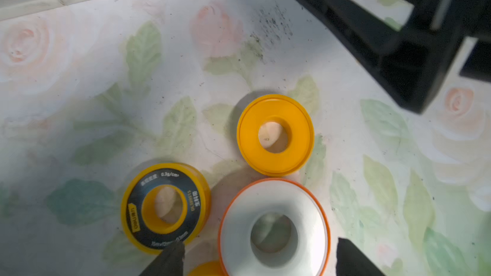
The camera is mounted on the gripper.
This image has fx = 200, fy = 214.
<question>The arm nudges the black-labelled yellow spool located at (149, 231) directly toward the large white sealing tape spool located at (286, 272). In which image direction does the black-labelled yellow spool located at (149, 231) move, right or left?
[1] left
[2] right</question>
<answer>[2]</answer>
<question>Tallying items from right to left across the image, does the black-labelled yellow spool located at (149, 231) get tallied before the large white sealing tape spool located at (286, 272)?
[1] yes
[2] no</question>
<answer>[2]</answer>
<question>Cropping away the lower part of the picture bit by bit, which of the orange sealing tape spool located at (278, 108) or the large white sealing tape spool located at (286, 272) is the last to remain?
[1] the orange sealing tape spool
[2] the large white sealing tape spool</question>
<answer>[1]</answer>
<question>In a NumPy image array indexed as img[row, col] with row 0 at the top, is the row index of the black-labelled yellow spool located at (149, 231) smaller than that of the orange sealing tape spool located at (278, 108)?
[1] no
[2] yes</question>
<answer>[1]</answer>
